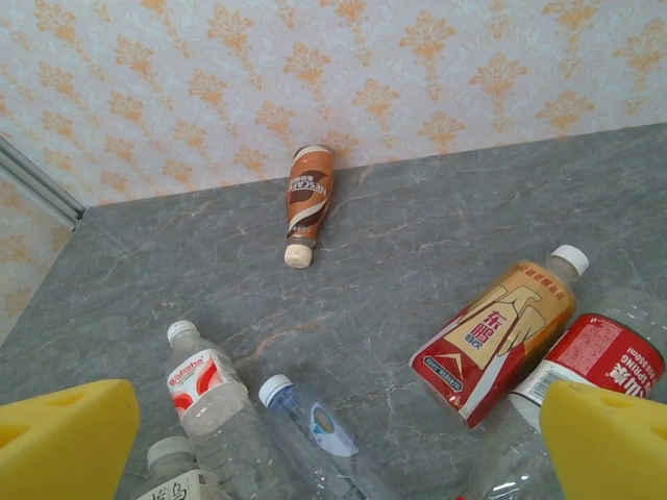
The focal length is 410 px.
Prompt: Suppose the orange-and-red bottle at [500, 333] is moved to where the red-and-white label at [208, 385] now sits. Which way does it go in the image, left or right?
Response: left

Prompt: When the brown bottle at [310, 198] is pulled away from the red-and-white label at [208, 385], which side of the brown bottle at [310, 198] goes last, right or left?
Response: left

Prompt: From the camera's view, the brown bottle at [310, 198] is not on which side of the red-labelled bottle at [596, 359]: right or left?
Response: right

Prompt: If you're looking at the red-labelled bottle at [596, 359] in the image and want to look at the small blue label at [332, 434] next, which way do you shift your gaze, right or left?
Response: left

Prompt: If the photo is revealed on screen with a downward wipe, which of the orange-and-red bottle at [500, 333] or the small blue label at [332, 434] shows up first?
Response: the orange-and-red bottle

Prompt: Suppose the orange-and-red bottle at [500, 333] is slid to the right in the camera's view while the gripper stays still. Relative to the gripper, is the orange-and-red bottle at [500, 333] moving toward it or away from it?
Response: away from it

